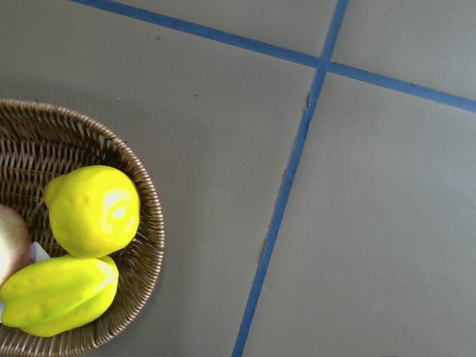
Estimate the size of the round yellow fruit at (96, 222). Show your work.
Actual size ≈ 7.3 cm
Edges: (83, 167), (105, 254)
Apparent size = √((105 - 83)² + (254 - 167)²) = 90 px
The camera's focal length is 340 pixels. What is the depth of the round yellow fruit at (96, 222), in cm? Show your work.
Depth = focal length × actual size / apparent size = 340 × 7.3 / 90 = 27.6 cm
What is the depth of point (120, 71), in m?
0.331
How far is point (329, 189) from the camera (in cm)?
34.2
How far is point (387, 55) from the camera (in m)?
0.328
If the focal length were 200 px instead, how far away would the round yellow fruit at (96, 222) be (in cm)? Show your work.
Depth = focal length × actual size / apparent size = 200 × 7.3 / 90 = 16.2 cm
